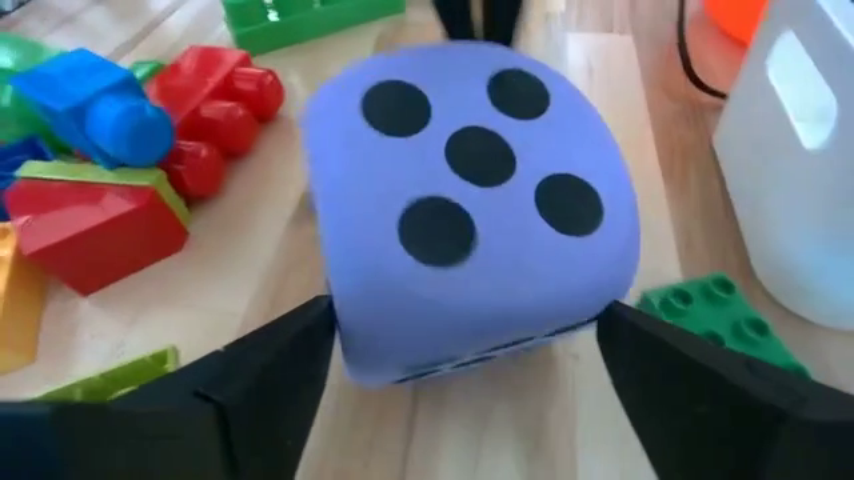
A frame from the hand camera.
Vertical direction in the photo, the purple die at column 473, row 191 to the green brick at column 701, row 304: down.
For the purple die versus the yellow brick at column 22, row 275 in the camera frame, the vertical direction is up.
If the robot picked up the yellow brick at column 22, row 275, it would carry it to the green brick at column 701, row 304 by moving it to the right in the frame.
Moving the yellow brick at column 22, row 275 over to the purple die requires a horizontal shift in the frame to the right.
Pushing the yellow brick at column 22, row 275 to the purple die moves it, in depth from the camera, closer
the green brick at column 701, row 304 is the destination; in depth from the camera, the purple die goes farther
